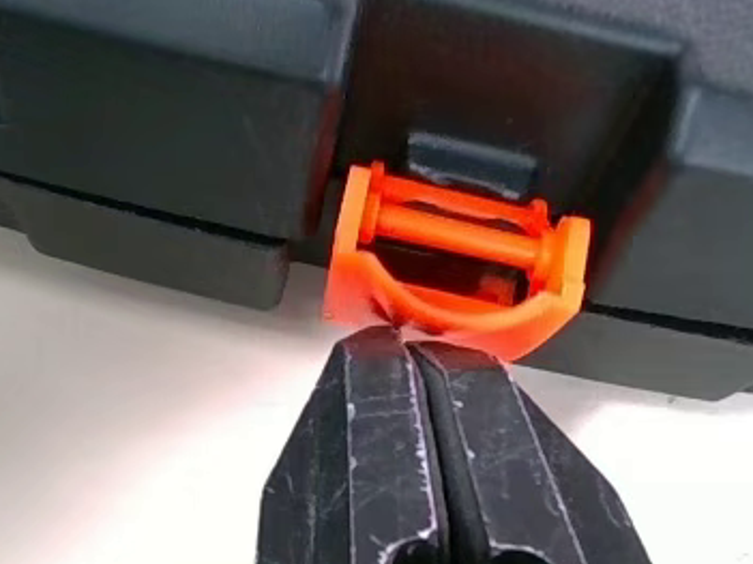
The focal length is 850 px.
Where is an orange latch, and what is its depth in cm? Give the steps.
Pixel: (455, 251)
Opposite edges: (332, 236), (585, 295)
Size in the image = √((585 - 332)² + (295 - 236)²) = 260 px
Actual size ≈ 2.9 cm
Depth = focal length · actual size / size in the image = 850 · 2.9 / 260 = 9.5 cm
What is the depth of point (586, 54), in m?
0.089
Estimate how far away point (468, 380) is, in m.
0.083
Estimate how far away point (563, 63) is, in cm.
9.0
